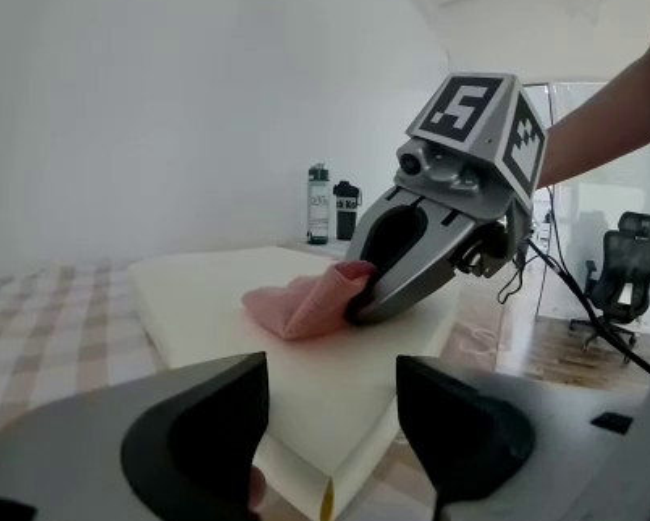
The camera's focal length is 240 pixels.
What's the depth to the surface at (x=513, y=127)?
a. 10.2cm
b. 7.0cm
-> a.
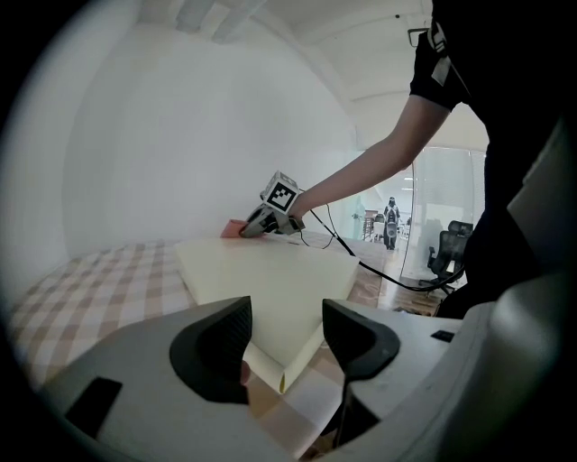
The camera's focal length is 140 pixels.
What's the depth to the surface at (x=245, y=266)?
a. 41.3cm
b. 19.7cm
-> b.
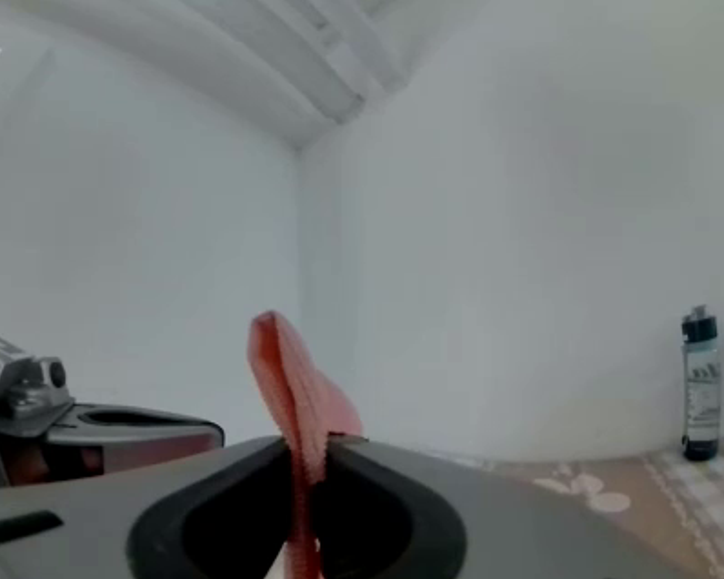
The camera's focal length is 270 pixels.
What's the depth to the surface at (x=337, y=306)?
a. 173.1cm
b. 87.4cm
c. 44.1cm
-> b.
